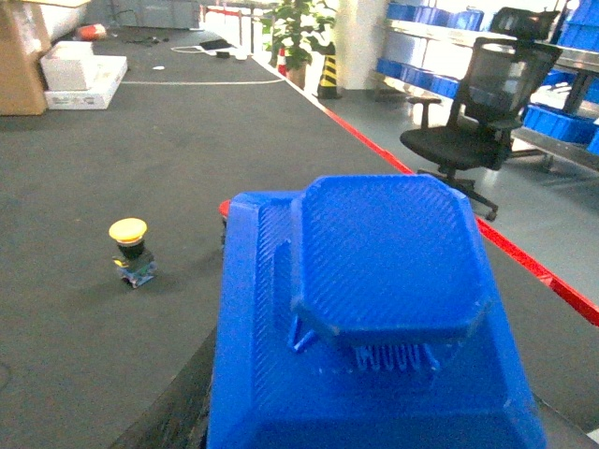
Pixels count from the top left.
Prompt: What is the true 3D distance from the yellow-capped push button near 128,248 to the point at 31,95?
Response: around 76.8cm

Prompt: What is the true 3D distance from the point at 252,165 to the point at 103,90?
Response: around 56.9cm

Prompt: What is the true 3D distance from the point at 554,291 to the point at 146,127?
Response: around 93.1cm

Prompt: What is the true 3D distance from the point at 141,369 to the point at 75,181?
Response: around 47.3cm

